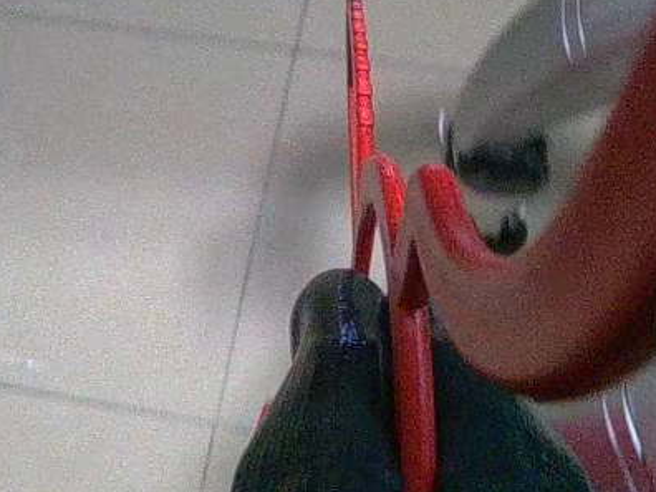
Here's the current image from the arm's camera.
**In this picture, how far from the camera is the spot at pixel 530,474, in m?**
Estimated at 0.061 metres.

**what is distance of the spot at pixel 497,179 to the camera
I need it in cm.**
Roughly 66.0 centimetres.

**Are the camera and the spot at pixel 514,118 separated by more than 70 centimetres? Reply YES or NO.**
NO

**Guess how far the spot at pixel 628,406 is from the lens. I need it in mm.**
Maybe 350 millimetres.

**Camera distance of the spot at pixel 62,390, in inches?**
Estimated at 32.0 inches.

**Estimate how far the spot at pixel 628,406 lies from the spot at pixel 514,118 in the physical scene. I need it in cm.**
Approximately 27.5 centimetres.

